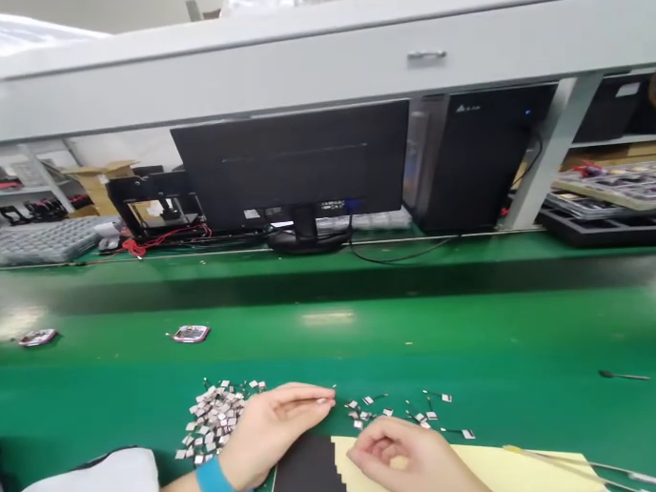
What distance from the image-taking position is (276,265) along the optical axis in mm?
622

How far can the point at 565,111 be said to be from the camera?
0.570 metres

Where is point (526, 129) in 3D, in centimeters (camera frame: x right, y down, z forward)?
(34.4, -26.8, 59.4)

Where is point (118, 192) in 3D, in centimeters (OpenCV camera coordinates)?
(-50.0, -17.1, 67.2)

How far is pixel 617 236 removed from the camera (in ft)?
2.070

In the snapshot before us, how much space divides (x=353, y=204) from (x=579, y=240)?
44.4 cm

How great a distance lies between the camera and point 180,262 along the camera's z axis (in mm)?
658

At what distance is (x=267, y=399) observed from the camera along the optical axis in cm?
25.4

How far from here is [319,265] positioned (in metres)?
0.614

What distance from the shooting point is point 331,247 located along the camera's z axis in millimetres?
691

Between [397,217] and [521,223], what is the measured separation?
259 mm

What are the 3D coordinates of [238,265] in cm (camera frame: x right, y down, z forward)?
(-19.5, 5.7, 62.2)

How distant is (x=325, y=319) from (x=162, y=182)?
1.877 feet

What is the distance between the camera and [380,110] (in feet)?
1.942

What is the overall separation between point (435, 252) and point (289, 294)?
13.07 inches

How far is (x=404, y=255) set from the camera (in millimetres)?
639

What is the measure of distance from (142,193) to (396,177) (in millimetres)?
584
